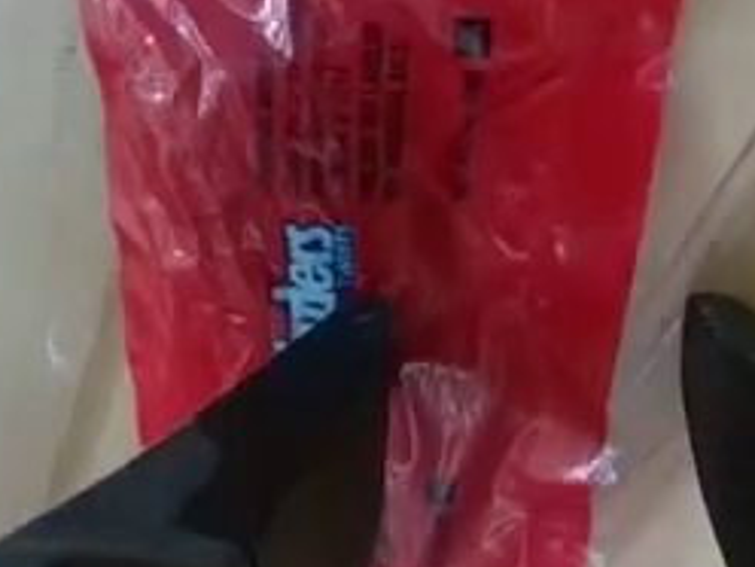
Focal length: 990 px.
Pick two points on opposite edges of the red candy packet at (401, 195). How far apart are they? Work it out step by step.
True span ≈ 5.7 cm
Endpoints: (110, 168), (644, 218)
Span in pixels = √((644 - 110)² + (218 - 168)²) = 536 px
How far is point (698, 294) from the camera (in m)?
0.103
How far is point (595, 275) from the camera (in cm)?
10.1
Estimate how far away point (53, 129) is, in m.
0.112
